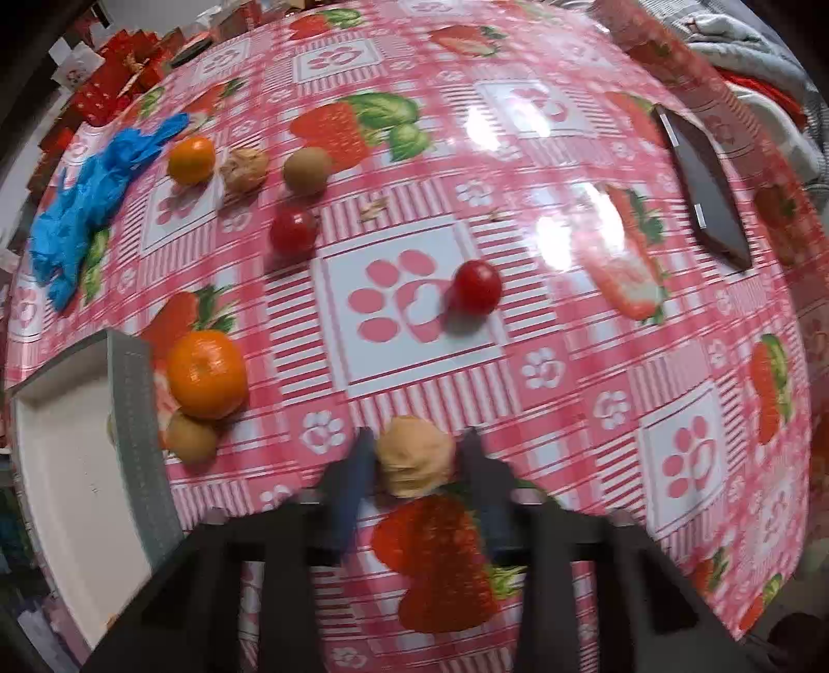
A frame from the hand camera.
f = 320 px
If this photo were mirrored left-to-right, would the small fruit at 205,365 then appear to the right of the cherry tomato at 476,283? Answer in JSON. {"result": "yes"}
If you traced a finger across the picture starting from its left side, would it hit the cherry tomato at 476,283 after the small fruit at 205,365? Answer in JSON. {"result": "yes"}
